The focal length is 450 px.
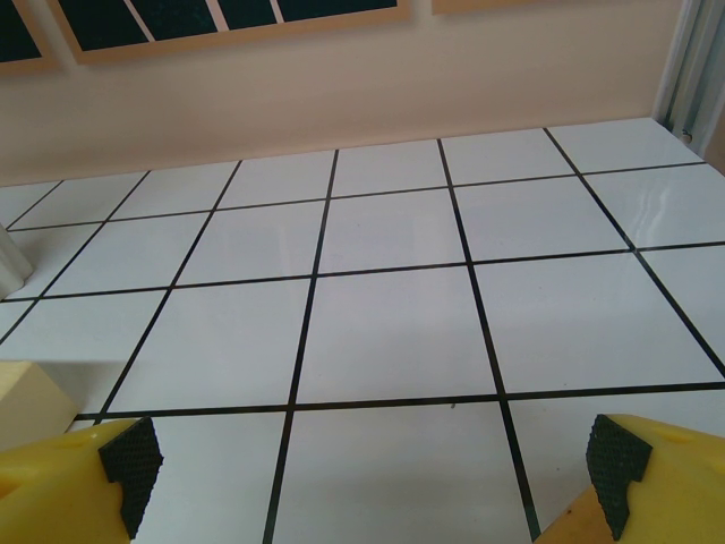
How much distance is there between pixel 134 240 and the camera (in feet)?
1.176

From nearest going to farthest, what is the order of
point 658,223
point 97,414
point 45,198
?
1. point 97,414
2. point 658,223
3. point 45,198

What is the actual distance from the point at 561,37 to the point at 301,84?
0.248 meters

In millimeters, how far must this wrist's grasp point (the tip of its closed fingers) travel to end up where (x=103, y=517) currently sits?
50

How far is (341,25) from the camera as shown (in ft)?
1.348

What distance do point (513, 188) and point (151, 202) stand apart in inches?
12.51

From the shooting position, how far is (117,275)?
32.3 cm

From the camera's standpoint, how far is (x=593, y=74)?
1.402 ft

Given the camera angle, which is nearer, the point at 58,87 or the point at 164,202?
the point at 164,202

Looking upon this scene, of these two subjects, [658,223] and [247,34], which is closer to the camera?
[658,223]

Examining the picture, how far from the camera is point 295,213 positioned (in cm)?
35.9

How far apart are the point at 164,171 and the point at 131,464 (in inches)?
16.97

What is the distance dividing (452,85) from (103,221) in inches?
13.76

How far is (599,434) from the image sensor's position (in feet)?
0.291

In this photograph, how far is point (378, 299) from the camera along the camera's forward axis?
26.7 centimetres

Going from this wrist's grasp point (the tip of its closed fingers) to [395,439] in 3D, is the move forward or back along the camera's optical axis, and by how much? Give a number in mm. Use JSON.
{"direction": "forward", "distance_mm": 103}

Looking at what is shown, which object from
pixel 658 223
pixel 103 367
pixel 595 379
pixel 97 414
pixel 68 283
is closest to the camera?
pixel 595 379

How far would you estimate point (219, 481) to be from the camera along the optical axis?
0.627 feet

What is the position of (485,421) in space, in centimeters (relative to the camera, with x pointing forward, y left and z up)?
(19.7, -5.4, -6.4)

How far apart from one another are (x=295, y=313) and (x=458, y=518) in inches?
5.67

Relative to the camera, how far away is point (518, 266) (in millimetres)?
274

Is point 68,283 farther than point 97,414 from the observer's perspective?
Yes

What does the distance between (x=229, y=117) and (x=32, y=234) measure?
21.3 cm

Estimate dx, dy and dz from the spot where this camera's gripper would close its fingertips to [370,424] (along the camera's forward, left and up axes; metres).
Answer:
(0.110, -0.002, -0.033)

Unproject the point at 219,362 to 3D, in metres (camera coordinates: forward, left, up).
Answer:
(0.245, 0.078, -0.047)

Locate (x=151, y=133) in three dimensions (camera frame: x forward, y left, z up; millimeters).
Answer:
(478, 227, 154)

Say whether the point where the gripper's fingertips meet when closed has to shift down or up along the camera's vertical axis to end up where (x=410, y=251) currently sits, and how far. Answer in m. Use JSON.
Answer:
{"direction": "up", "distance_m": 0.052}
